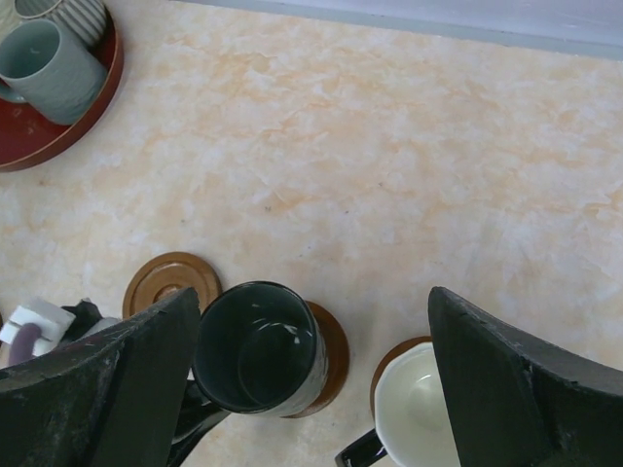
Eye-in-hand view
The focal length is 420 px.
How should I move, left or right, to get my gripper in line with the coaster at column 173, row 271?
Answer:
left
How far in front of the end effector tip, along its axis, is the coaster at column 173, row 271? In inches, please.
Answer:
7.1 inches
